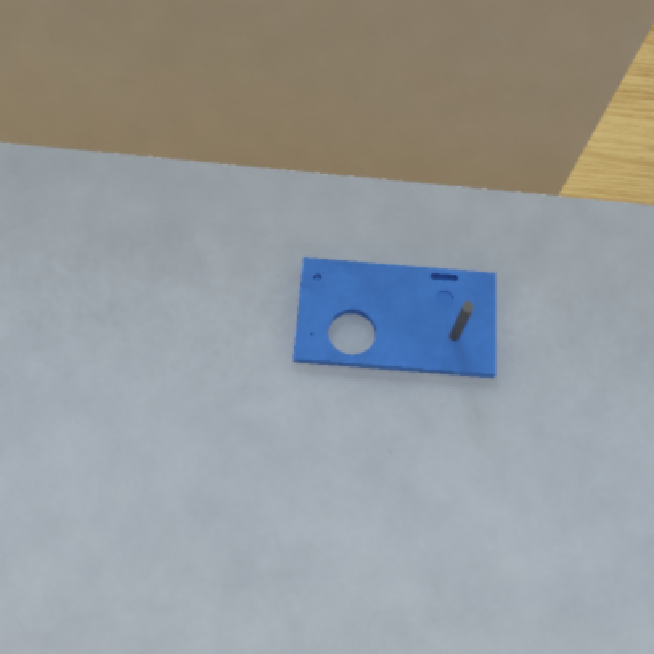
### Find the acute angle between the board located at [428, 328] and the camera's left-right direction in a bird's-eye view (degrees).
4 deg

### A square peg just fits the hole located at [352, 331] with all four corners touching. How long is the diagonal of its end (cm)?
4.7 centimeters

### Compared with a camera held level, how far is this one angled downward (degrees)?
67 deg

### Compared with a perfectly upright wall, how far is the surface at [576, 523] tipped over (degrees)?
90 deg

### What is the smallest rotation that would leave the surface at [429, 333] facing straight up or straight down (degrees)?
0 deg

